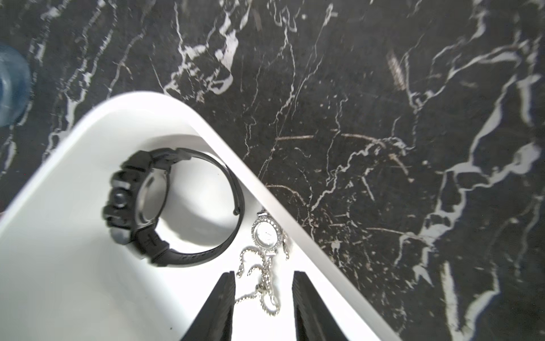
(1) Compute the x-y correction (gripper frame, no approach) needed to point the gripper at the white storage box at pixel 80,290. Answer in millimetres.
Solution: 139 mm left, 49 mm down
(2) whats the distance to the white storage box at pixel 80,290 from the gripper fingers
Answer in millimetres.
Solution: 150 mm
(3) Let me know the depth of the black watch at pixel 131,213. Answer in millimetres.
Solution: 112 mm
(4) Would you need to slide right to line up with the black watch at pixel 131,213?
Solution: No
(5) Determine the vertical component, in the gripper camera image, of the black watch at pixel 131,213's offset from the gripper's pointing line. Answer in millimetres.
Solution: 18 mm up
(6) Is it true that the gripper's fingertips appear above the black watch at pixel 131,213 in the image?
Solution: No
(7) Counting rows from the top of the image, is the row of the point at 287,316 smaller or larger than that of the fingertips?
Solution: Larger
